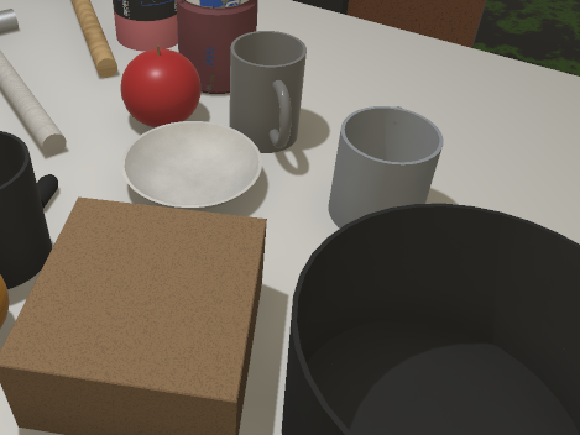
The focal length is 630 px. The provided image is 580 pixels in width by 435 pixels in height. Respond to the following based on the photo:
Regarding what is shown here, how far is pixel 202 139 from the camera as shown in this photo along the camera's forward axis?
24.42 inches

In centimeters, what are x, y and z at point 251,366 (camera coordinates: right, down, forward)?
(-2.8, 10.6, 44.9)

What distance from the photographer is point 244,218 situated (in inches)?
17.95

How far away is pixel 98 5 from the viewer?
0.857 m

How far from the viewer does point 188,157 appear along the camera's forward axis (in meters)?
0.612

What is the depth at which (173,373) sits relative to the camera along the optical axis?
35.6 centimetres

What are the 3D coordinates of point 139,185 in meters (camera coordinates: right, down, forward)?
(-0.136, -0.028, 0.559)

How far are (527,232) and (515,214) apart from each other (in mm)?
188

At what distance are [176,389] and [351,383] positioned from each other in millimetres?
142

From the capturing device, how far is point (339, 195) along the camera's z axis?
0.543 meters

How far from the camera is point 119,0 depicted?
73.5 centimetres

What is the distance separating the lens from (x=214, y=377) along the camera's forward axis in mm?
357

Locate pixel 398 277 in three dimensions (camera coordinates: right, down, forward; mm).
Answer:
(75, 42, 455)

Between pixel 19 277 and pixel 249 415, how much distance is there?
0.693ft

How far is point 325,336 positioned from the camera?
458mm
